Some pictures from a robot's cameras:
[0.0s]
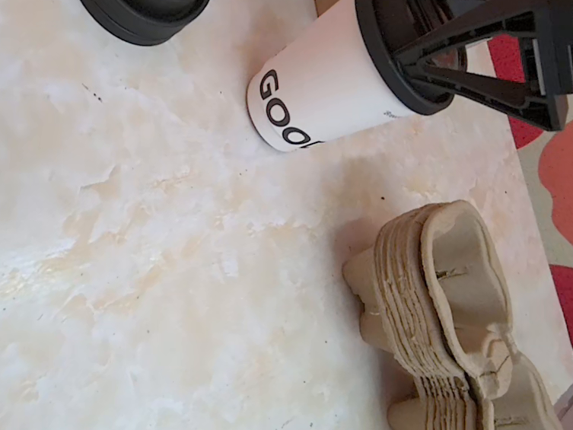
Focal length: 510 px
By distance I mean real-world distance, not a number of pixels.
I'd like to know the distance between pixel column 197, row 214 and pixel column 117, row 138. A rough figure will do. 7 cm
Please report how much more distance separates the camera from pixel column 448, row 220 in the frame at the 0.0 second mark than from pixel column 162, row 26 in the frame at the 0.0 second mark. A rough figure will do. 10 cm
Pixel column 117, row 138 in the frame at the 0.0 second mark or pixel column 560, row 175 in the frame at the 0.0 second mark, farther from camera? Pixel column 560, row 175 in the frame at the 0.0 second mark
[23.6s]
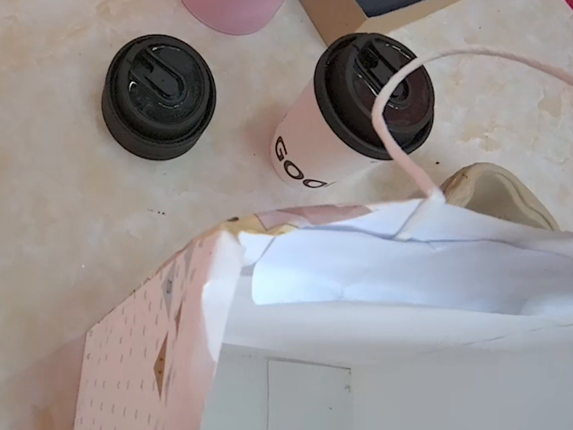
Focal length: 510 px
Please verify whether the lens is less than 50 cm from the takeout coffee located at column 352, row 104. Yep
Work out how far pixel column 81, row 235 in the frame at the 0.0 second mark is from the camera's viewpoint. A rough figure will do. 26 cm
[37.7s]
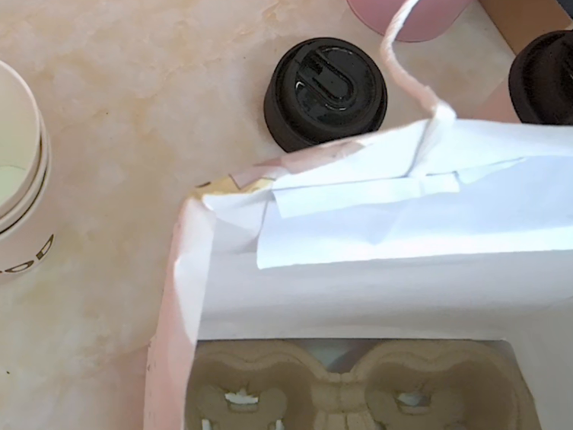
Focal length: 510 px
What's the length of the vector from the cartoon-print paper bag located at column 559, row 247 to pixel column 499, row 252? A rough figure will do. 2 cm
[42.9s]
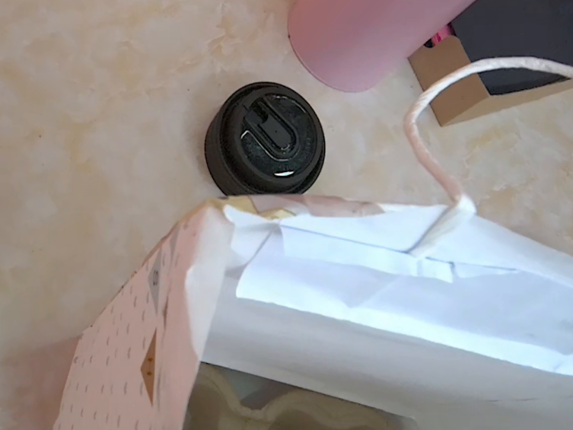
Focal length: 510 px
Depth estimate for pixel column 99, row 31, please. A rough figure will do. 39 cm
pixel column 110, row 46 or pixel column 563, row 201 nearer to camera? Pixel column 110, row 46
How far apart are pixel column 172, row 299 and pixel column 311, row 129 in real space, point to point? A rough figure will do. 31 cm
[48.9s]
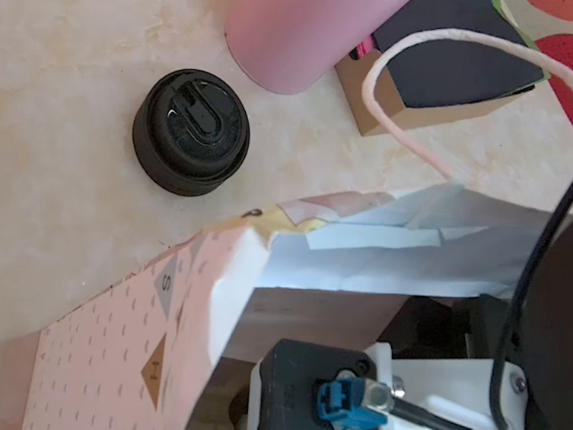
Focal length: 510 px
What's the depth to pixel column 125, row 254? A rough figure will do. 36 cm
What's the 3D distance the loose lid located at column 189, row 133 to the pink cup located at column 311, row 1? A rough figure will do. 13 cm
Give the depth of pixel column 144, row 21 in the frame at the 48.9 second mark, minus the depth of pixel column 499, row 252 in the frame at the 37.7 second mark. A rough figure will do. 21 cm
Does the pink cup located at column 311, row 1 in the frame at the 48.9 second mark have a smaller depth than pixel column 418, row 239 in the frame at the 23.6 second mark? Nope
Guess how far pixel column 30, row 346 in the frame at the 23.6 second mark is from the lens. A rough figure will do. 32 cm
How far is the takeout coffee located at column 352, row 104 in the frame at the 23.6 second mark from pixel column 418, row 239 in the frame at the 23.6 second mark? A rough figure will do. 19 cm
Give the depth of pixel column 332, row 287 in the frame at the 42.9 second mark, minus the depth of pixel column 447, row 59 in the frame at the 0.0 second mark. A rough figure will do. -12 cm
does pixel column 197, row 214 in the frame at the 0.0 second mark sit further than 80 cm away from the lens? Nope
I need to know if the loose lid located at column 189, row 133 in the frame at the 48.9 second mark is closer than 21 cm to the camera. Nope
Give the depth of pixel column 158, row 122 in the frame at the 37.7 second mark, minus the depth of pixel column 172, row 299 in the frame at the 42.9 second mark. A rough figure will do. 29 cm
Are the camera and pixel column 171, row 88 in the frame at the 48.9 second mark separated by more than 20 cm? Yep
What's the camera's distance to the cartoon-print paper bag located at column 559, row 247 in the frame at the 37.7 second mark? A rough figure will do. 20 cm
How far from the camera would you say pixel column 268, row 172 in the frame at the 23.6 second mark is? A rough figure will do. 45 cm
